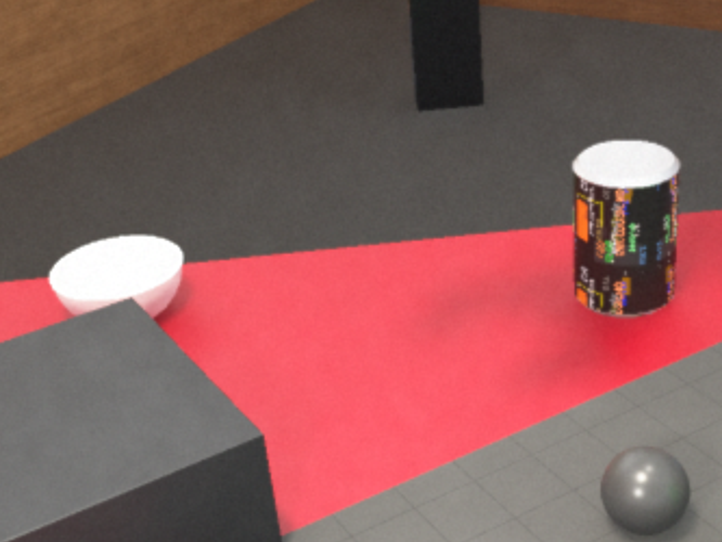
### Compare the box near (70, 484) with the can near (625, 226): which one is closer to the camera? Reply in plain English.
The box is the nearer one.

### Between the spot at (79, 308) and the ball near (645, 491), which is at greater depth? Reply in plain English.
I'd go with the spot at (79, 308).

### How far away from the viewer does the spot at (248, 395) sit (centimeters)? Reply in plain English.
Approximately 84.8 centimeters.

